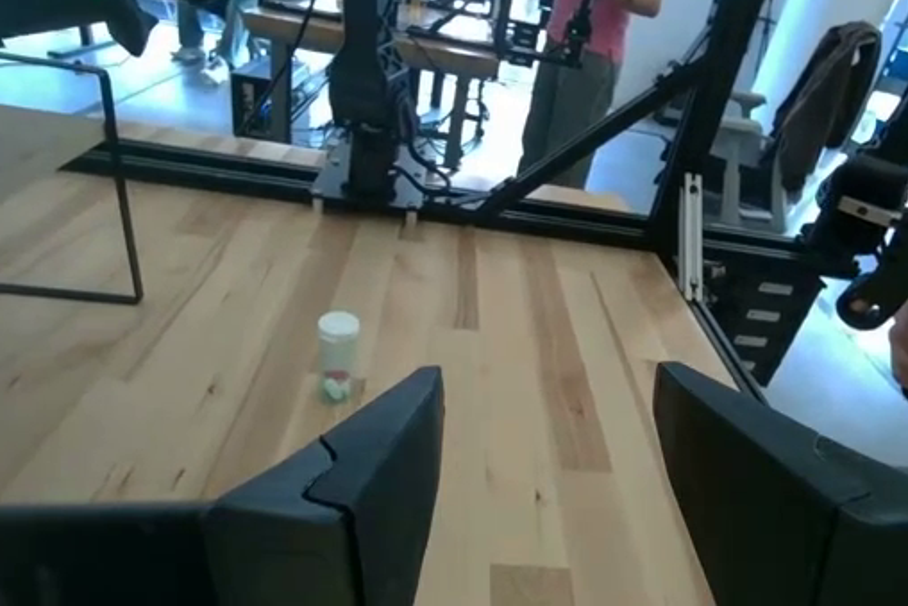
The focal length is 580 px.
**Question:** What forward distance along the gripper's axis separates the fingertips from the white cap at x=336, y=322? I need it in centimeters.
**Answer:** 25.9

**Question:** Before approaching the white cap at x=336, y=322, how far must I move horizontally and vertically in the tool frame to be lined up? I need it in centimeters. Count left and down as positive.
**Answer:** 11.7, 9.7

